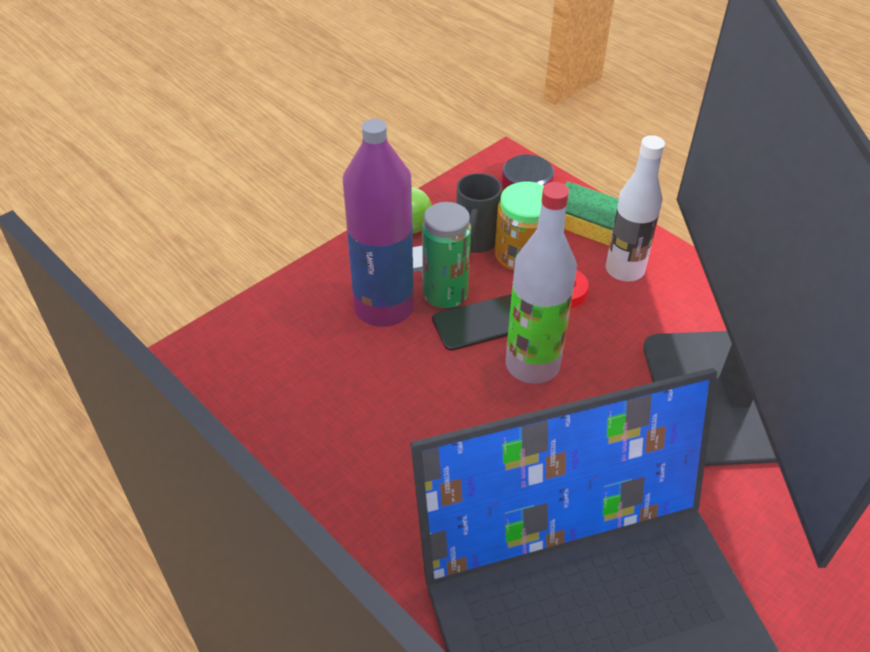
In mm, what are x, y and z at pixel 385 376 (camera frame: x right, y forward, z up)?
(-68, 1207, -69)

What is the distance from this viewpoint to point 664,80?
3349 mm

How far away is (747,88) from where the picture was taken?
3.420ft

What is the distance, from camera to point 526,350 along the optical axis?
1.154m

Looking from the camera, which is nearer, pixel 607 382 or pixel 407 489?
pixel 407 489

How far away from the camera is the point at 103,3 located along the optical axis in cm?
373.5

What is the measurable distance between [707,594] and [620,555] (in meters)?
0.101

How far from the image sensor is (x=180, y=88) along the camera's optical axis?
329.7 cm

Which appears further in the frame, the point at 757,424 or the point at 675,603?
the point at 757,424

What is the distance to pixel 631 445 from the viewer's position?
37.84 inches

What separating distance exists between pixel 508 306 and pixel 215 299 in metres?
1.464

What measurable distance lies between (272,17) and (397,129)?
95.6 centimetres

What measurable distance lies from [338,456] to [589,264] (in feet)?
1.659

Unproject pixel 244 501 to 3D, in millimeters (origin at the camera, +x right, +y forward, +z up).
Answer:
(-171, 794, -158)

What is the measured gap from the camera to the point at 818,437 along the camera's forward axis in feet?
2.951

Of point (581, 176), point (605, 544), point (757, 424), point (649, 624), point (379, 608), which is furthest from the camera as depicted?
point (581, 176)

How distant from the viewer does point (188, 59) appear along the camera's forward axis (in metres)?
3.436

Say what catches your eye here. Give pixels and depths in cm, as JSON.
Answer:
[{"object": "sponge", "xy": [590, 213], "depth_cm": 138.2}, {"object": "jar", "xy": [446, 254], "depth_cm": 120.9}]
